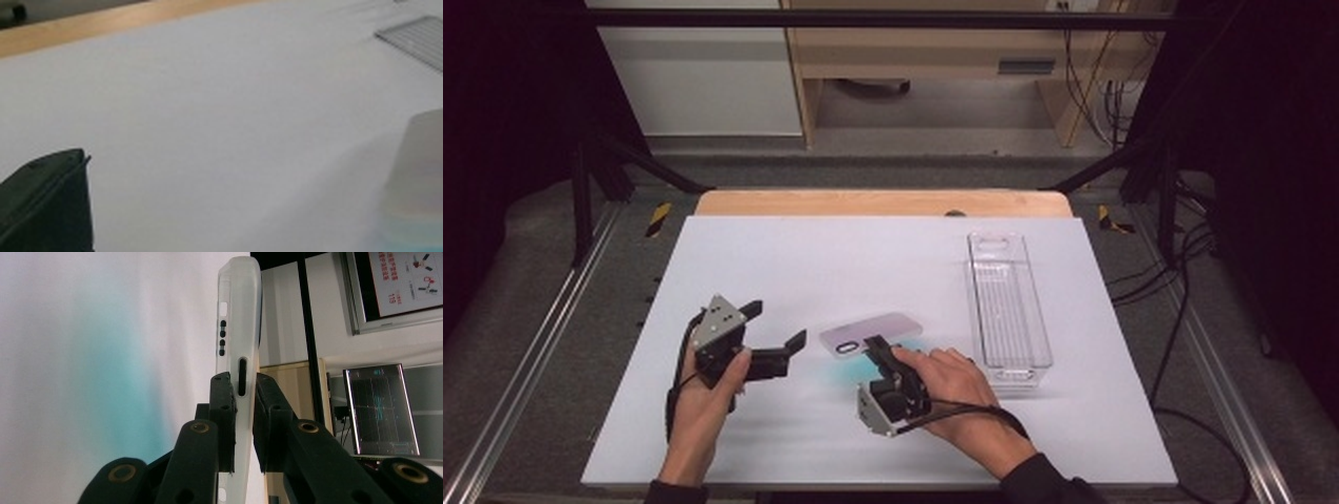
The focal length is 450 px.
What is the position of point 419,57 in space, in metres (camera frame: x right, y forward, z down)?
(0.176, 0.393, -0.061)

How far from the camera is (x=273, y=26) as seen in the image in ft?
1.431

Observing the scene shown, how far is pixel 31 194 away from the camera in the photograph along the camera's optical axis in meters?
0.075

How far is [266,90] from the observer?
0.345m

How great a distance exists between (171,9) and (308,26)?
0.159 metres

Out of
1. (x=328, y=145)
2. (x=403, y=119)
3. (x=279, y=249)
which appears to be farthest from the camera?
(x=403, y=119)

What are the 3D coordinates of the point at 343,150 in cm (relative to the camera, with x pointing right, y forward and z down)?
(8.0, 29.1, 1.6)

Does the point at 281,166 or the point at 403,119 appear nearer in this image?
the point at 281,166

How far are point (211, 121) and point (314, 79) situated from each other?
0.334ft

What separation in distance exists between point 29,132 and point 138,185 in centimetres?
8.9

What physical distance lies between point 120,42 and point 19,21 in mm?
1597

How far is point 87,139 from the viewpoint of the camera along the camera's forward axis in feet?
0.956

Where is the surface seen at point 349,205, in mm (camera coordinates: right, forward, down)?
(73, 252, 46)

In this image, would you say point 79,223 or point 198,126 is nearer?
point 79,223

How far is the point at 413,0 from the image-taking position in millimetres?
405

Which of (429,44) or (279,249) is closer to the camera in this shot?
(279,249)

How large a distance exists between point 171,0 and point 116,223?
1.147 ft

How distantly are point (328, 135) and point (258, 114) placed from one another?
0.051 meters

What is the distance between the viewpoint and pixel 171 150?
28.6 cm

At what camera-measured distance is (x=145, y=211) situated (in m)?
0.244

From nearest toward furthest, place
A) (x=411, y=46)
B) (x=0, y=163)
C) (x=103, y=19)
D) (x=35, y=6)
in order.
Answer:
(x=0, y=163)
(x=411, y=46)
(x=103, y=19)
(x=35, y=6)

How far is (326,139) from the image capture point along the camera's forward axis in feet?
0.984

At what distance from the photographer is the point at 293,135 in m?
0.301
